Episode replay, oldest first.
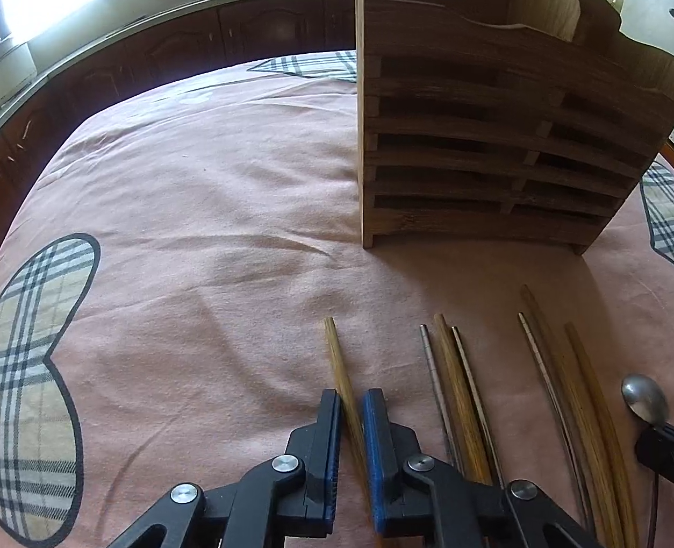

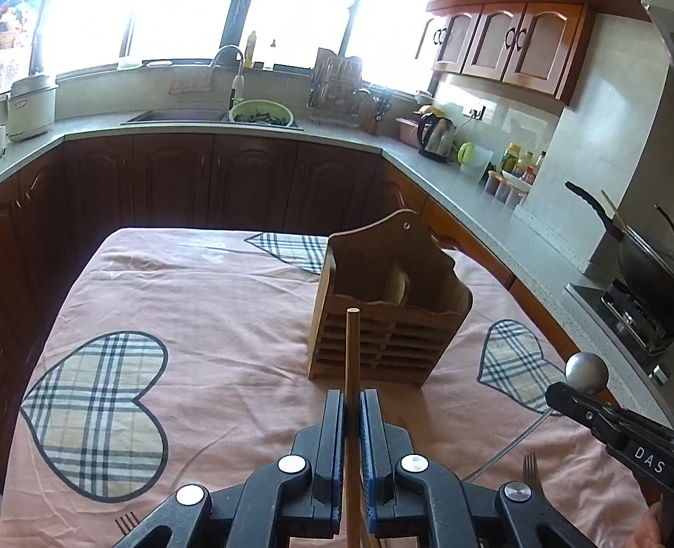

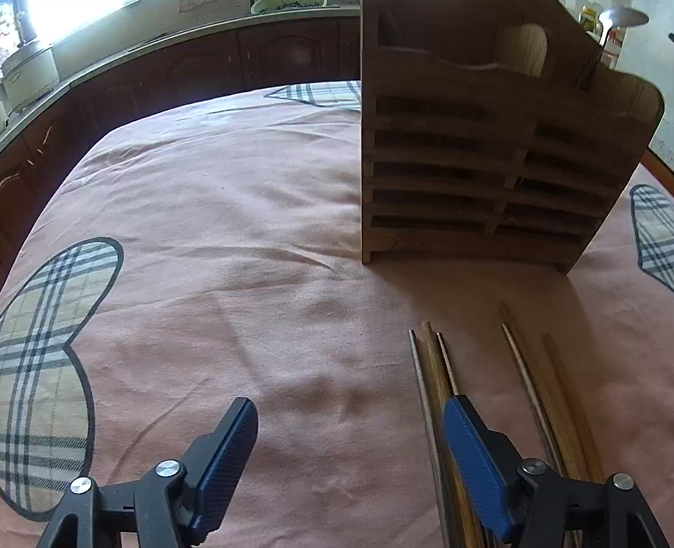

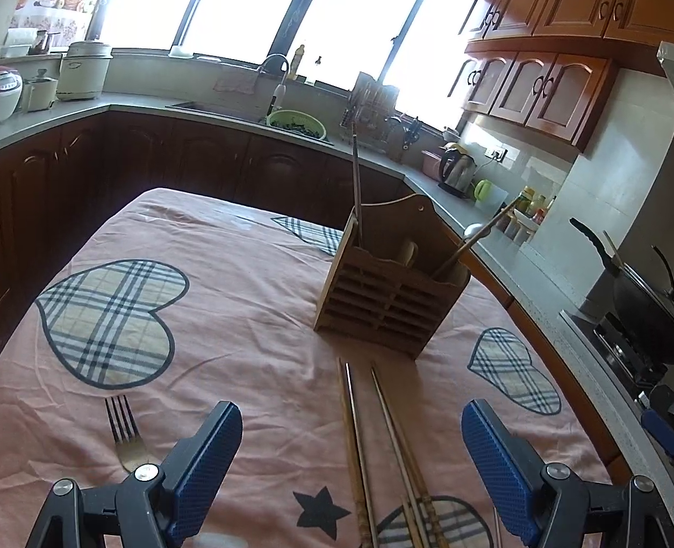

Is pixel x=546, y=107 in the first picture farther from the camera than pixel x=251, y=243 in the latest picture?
no
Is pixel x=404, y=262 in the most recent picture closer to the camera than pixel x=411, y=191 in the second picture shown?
yes
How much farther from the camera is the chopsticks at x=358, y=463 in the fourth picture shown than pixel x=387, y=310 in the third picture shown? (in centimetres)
9.3 cm
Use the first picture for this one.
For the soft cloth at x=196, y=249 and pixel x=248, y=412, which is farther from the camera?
the soft cloth at x=196, y=249
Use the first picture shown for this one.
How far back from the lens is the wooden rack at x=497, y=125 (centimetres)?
approximately 12.3 cm
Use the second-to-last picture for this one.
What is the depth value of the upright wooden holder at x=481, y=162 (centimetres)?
approximately 15.4 cm
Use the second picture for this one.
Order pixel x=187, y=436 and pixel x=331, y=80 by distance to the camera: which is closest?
pixel x=187, y=436
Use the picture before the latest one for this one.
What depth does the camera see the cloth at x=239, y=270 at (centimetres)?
approximately 20.7 cm
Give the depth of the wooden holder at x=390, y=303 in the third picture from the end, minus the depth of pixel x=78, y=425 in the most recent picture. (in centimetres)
14.7 cm
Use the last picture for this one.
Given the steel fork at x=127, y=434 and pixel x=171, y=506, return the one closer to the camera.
pixel x=171, y=506
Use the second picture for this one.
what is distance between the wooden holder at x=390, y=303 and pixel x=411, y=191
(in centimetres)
approximately 104.8 cm
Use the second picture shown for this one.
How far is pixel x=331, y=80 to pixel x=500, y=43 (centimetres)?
approximately 104.2 cm
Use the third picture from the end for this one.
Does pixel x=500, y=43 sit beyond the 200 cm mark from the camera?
no
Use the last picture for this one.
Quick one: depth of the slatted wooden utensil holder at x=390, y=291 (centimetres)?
approximately 41.5 cm
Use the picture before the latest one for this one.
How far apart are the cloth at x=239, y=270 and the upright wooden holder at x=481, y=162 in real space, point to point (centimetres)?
approximately 15.2 cm
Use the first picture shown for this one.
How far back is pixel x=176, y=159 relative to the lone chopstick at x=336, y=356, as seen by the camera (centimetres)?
approximately 10.4 cm
